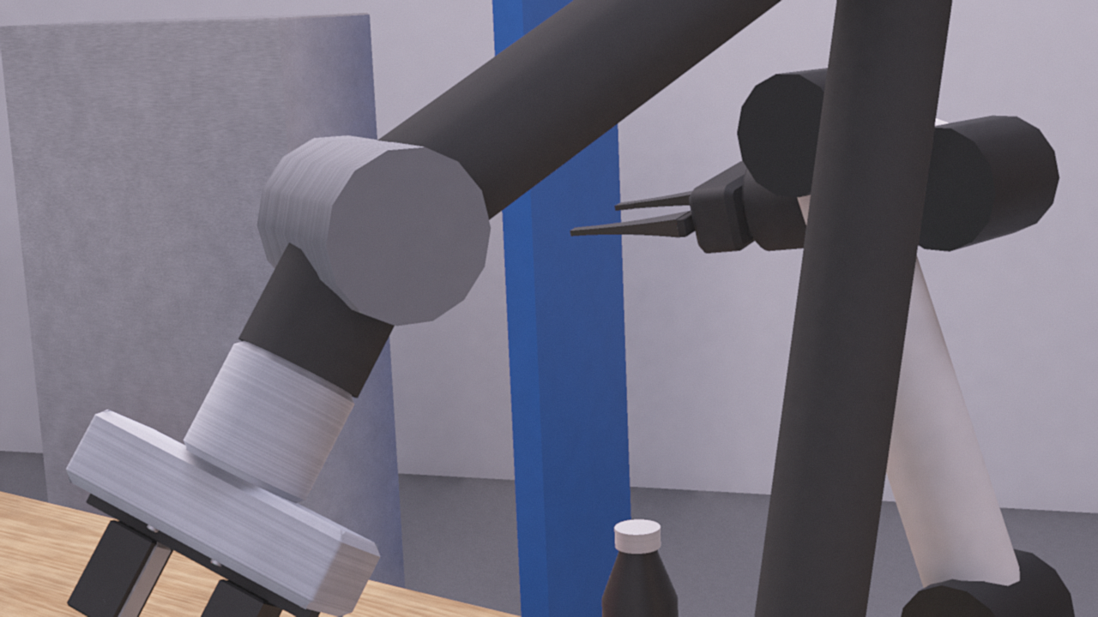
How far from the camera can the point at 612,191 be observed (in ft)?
12.011

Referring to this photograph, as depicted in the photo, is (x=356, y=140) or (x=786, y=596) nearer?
(x=356, y=140)

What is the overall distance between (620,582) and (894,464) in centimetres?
19.4

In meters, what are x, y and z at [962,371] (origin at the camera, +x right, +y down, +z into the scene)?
(1.095, 0.167, 4.374)

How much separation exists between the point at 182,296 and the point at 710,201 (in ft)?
8.296

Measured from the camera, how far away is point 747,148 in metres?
1.047

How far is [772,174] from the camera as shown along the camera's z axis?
103.7cm

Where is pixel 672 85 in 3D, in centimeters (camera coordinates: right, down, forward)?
(33.3, -60.4, 446.3)

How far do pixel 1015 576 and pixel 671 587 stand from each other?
0.219m

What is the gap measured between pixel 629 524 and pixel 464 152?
17.50 inches

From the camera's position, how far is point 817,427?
2.754 ft

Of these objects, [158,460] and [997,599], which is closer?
[158,460]

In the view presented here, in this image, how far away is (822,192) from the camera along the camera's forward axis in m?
0.839

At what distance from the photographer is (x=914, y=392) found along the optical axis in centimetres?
101.6

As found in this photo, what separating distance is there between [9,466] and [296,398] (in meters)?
4.814

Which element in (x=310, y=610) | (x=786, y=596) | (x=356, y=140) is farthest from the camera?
(x=786, y=596)

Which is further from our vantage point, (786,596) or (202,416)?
(786,596)

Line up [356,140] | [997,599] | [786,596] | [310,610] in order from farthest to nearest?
[997,599], [786,596], [356,140], [310,610]

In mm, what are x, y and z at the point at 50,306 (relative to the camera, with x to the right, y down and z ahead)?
(-1131, -5, 3742)

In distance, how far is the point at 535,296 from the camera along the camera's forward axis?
136.24 inches

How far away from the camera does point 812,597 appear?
845 millimetres

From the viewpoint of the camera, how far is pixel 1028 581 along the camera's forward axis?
3.355 feet

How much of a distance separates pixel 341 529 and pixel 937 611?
1.553 ft
